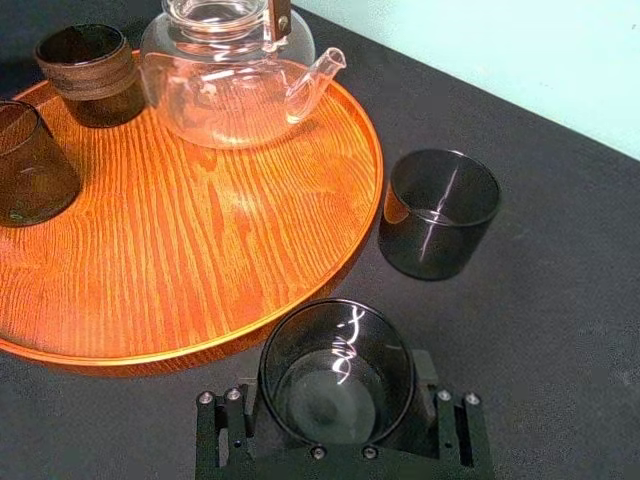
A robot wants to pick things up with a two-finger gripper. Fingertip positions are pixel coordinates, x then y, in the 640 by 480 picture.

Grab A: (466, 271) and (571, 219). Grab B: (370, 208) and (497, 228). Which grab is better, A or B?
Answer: B

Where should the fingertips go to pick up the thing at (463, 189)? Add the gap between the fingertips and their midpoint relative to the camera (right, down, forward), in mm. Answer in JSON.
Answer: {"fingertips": [[369, 193], [502, 237]], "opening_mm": 87, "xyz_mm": [71, -20, 251]}

